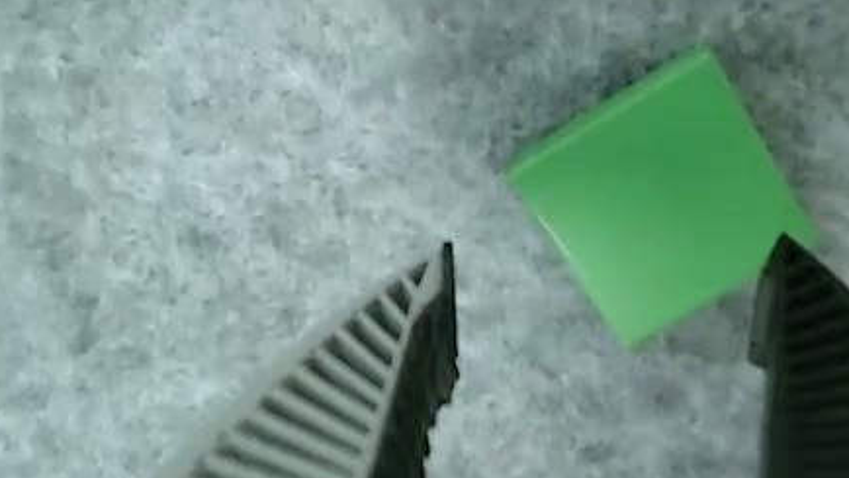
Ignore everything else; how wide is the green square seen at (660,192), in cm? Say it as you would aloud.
Three centimetres.

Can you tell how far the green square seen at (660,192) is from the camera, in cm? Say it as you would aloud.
Thirteen centimetres.

